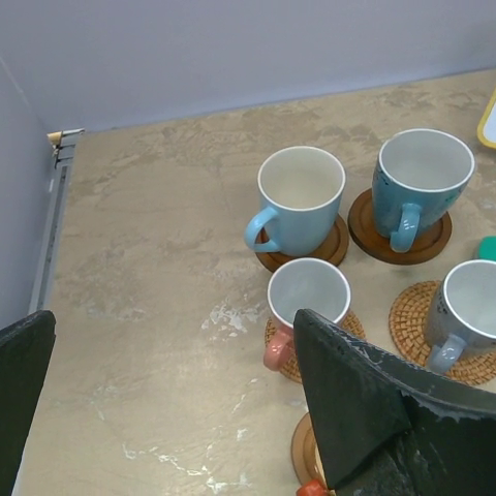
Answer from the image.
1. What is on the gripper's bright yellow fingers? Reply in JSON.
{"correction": "The gripper's fingers are black, not bright yellow."}
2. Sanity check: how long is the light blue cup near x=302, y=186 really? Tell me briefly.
Roughly 11.5 cm at its longest.
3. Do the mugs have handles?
Yes, they do.
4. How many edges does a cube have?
A cube has twelve edges.
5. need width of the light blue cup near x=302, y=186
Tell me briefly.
Around 7.9 cm, I'd say.
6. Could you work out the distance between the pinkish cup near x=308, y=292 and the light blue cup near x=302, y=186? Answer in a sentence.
It comes to 12.1 cm.
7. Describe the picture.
Several mugs sit on round coasters on a beige, mottled surface beside a plain wall, with black gripper fingers in the foreground.
